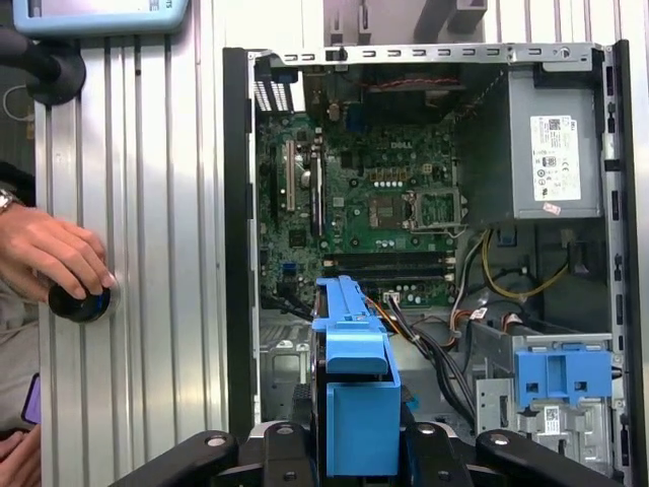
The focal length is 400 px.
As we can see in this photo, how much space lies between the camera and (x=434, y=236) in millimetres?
500

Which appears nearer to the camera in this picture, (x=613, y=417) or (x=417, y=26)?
(x=613, y=417)

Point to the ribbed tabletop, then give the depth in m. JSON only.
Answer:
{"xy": [142, 203], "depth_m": 0.523}

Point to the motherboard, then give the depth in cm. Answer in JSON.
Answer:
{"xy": [375, 203], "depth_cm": 50.0}

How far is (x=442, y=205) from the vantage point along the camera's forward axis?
50.0cm

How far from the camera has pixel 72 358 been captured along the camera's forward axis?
0.515m

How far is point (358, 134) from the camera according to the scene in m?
0.504

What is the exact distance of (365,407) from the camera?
108 millimetres

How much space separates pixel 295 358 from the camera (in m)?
0.512

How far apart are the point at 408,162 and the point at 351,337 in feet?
1.380

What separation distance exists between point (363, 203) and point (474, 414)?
10.36 inches

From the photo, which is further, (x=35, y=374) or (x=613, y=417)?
(x=35, y=374)

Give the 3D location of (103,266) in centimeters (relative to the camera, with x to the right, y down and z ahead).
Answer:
(-26.6, 2.2, 48.8)

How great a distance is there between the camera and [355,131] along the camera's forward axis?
0.503 m

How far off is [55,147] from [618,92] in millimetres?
638

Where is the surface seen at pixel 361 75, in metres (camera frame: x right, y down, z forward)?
(0.036, -0.159, 0.369)

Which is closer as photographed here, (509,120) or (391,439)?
(391,439)

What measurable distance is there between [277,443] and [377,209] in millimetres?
416

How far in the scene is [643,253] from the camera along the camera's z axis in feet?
1.130
